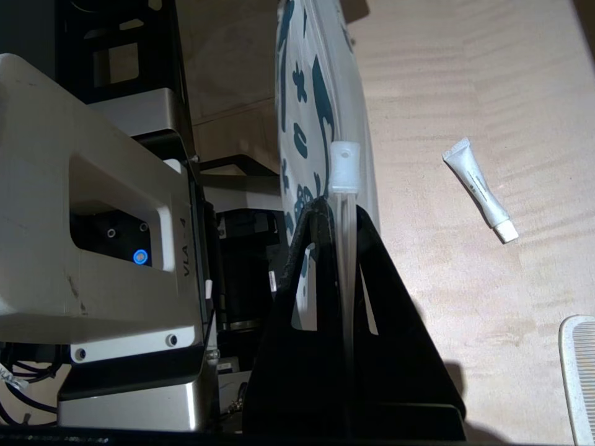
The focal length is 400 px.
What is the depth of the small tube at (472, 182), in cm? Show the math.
Physical span ~ 7.3 cm
Edge pixels: (453, 145), (505, 243)
Span in pixels = sqrt((505 - 453)**2 + (243 - 145)**2) = 111 px
Distance = focal length * physical span / span in pixels = 400 * 7.3 / 111 = 26.3 cm
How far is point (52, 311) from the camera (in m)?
0.20
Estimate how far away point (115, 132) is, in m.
0.30
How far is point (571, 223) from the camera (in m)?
0.25
